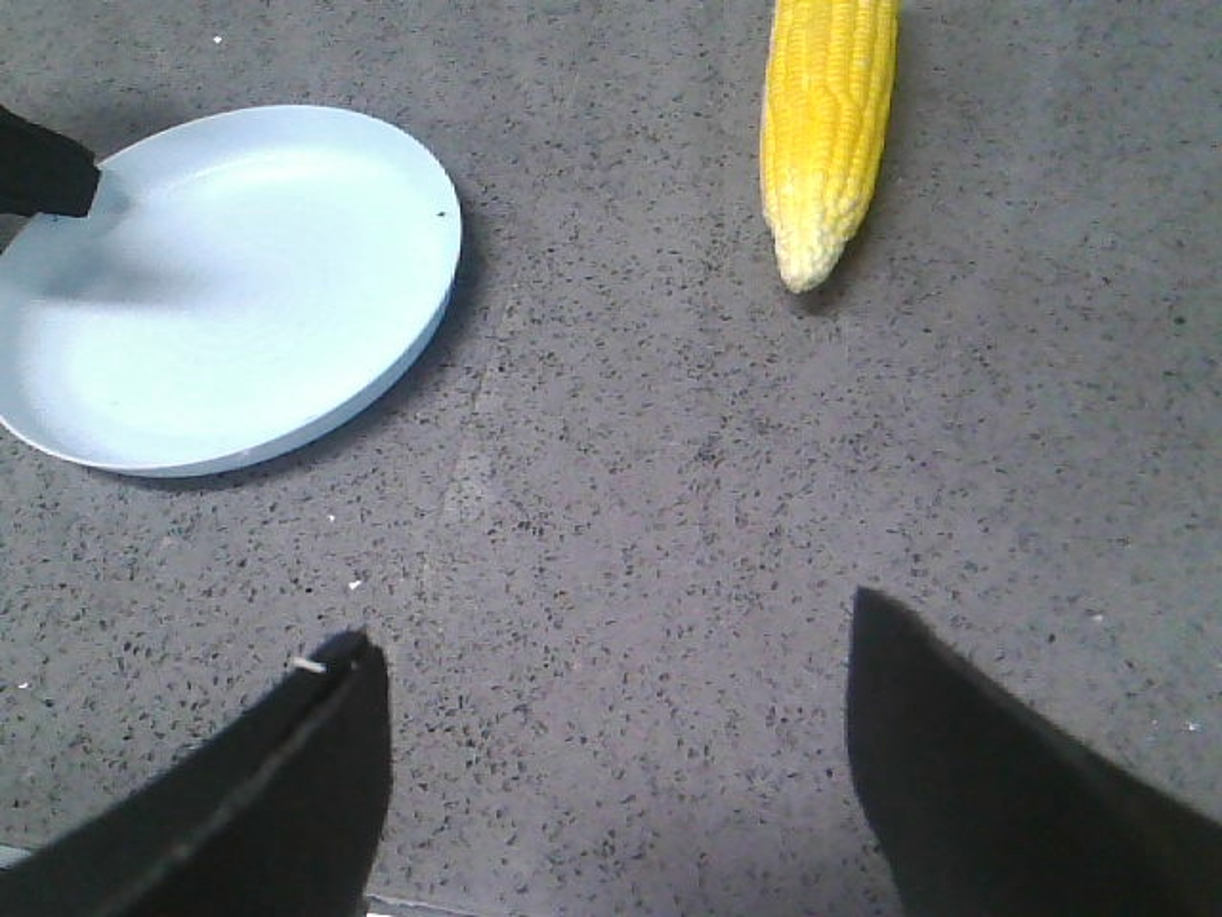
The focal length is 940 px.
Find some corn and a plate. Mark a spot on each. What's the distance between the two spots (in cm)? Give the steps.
Corn: at (833, 46), depth ≈ 36.0 cm
Plate: at (252, 277), depth ≈ 37.8 cm
Gap across the image ≈ 24.3 cm
Depth gap = 37.8 − 36.0 = 1.8 cm
Straight-line distance = √(gap across the image² + depth gap²) = √(24.3² + 1.8²) = 24.4 cm
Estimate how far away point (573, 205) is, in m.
0.389
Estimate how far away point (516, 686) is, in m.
0.275
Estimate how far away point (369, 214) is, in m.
0.390
